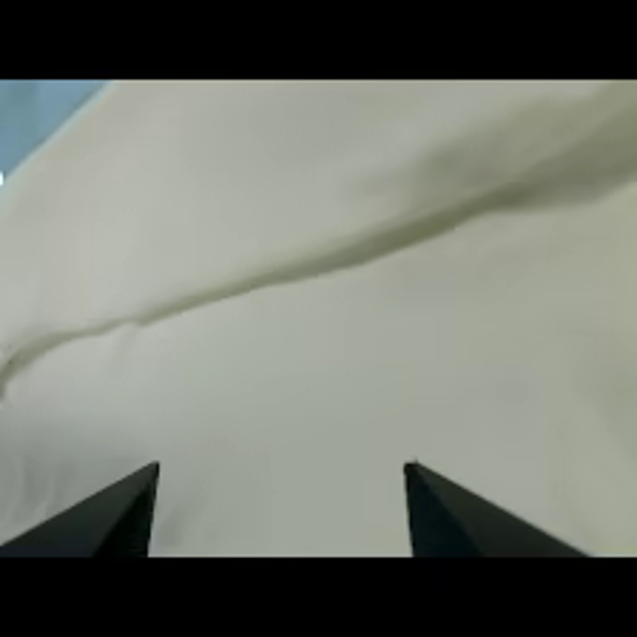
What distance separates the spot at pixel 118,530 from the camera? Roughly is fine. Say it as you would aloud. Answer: one hundred fifty-seven millimetres
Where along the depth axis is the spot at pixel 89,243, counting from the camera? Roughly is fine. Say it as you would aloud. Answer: four hundred eighty-four millimetres
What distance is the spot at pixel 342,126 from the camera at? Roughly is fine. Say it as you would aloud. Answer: three hundred eighteen millimetres
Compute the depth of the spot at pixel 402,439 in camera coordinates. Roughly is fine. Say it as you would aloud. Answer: three hundred eleven millimetres
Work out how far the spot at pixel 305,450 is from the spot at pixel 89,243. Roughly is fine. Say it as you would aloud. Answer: two hundred forty-three millimetres
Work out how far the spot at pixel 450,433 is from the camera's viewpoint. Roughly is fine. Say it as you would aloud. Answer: two hundred ninety-three millimetres
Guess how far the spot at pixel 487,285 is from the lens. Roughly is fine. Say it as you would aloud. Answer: two hundred seventy-four millimetres
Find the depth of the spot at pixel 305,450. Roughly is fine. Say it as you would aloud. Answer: three hundred fifty-five millimetres
